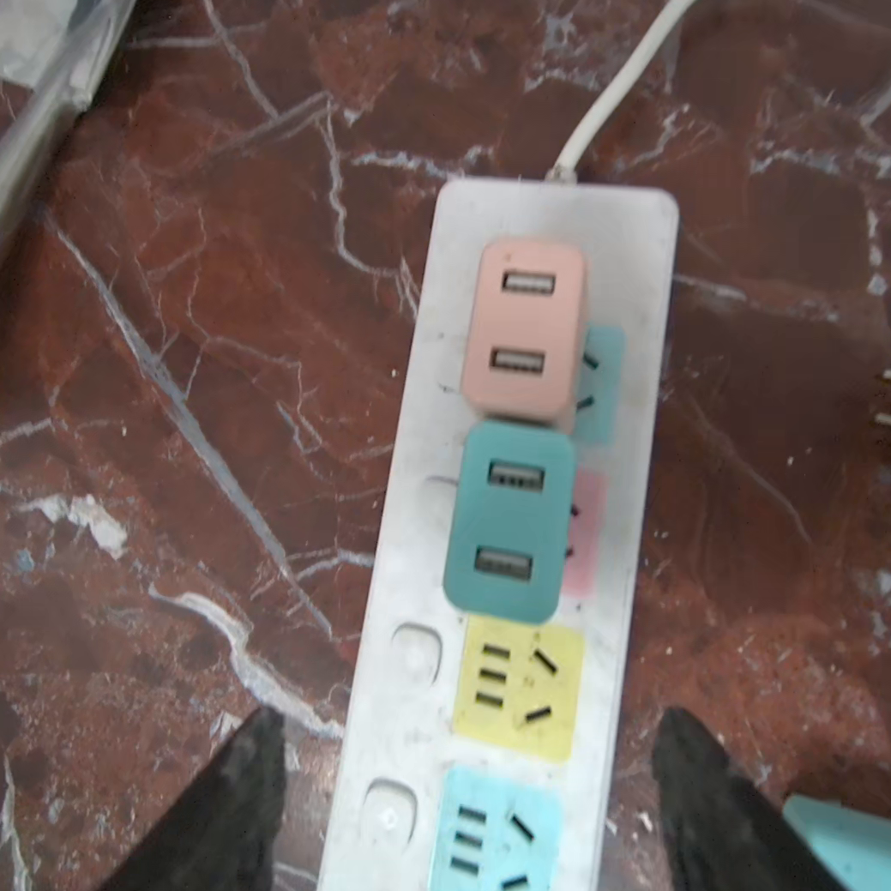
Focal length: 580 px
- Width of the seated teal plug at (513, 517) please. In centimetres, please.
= 2.6
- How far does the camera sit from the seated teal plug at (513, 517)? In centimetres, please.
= 12.9
